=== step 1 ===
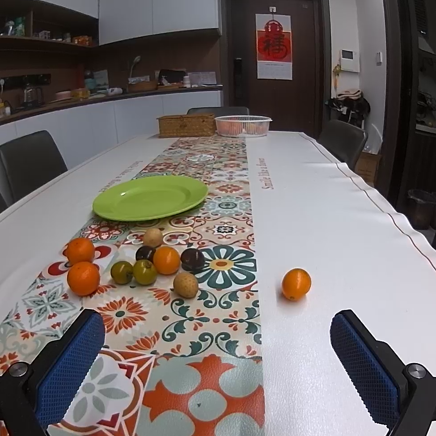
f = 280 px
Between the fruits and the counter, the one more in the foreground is the fruits.
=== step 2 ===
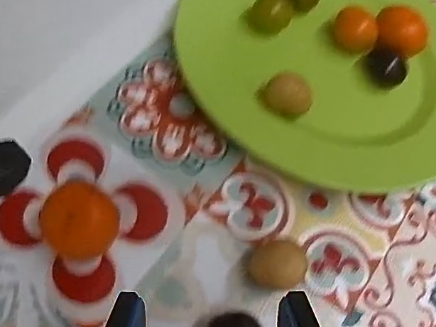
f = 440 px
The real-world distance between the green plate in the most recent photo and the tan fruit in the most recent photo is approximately five inches.
